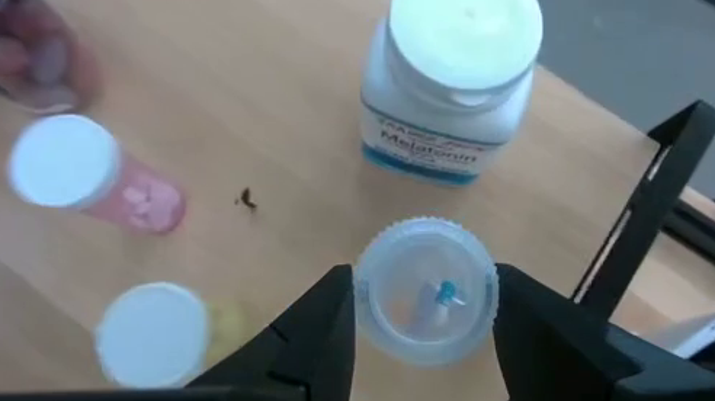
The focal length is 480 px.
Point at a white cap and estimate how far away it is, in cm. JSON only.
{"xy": [64, 163], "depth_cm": 12.7}
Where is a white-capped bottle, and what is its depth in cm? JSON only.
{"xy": [448, 70], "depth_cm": 11.6}
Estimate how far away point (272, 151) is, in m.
0.194
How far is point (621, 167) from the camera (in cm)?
20.1
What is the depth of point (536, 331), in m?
0.081
